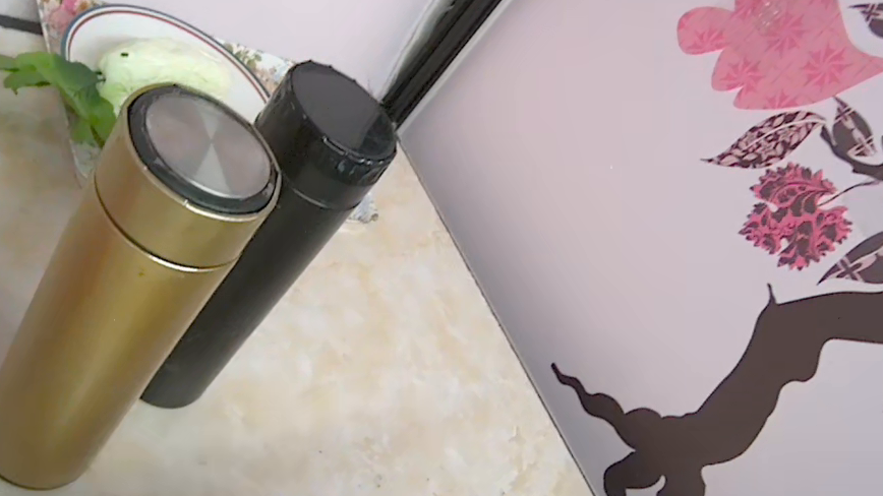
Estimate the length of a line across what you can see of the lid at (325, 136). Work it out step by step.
True span ≈ 5.8 cm
Edge pixels: (273, 96), (378, 177)
Span in pixels = √((378 - 273)² + (177 - 96)²) = 133 px
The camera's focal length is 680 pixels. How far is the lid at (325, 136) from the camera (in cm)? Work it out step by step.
Depth = focal length × true span / span in pixels = 680 × 5.8 / 133 = 29.7 cm
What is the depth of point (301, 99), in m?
0.307
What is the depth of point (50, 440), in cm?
33.4
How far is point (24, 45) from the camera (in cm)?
53.6
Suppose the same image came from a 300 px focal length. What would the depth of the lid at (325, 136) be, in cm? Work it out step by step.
Depth = focal length × true span / span in pixels = 300 × 5.8 / 133 = 13.1 cm
